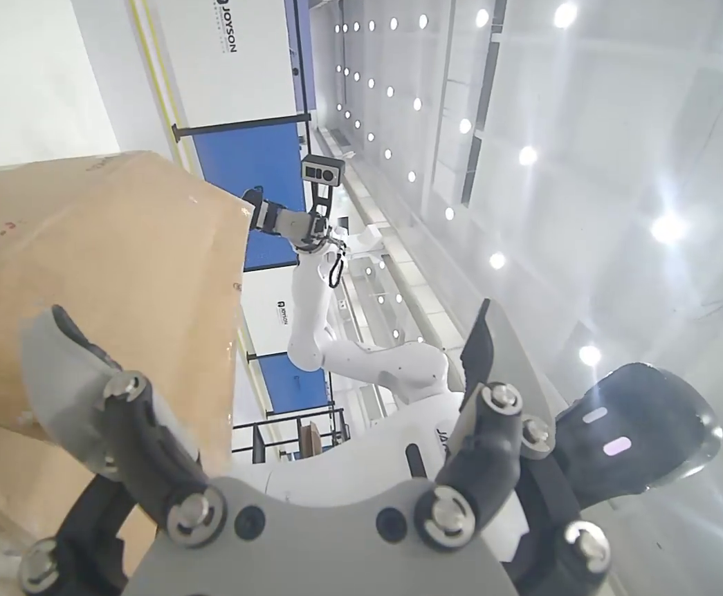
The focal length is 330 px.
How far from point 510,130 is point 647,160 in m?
1.98

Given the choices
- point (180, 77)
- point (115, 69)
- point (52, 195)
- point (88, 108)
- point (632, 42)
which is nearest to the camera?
point (52, 195)

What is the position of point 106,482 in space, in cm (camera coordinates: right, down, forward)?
(-6.5, 4.8, 7.6)

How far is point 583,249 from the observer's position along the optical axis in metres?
4.97

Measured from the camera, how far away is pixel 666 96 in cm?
369.6

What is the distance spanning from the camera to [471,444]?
0.08 meters

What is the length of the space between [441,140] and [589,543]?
743.0cm

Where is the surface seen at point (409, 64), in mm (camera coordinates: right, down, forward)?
(1001, -4811, 6719)

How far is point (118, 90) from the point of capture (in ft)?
5.96

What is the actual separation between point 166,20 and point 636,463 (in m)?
3.20

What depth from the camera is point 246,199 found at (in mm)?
449

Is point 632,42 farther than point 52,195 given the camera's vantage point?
Yes

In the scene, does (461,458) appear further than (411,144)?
No

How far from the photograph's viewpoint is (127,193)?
0.711 ft

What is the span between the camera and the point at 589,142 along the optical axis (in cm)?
452.3

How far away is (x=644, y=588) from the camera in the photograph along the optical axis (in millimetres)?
3895

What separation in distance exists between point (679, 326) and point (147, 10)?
615.5 cm

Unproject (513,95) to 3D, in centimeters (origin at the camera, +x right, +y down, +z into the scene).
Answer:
(236.3, -313.2, 519.6)

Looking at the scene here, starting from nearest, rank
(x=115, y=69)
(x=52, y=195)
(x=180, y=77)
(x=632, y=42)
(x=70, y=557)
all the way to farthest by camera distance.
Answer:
(x=70, y=557) < (x=52, y=195) < (x=115, y=69) < (x=180, y=77) < (x=632, y=42)

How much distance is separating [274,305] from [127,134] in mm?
2265

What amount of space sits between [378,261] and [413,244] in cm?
88.1

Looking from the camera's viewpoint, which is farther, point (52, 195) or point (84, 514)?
point (52, 195)

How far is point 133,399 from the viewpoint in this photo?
0.07 m
